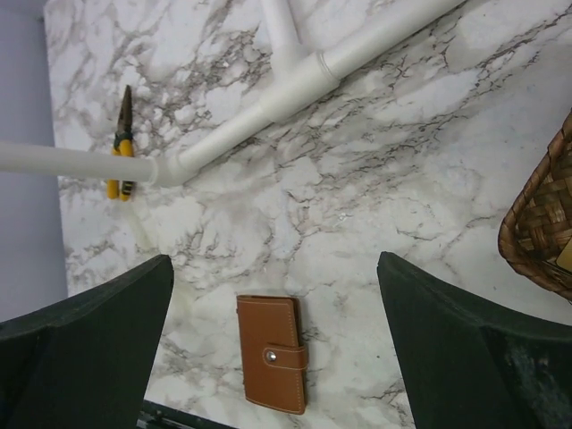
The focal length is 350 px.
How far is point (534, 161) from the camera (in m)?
0.220
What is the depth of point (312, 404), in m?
0.325
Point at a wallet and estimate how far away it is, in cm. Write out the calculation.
Position in the image: (274, 355)
Edge pixels: (268, 297), (279, 411)
Span in the image = sqrt((279 - 268)^2 + (411 - 297)^2) = 115 px
Actual span ≈ 10.6 cm
Distance from the camera = focal length * actual span / span in the image = 350 * 10.6 / 115 = 32.3 cm
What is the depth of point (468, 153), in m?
0.242
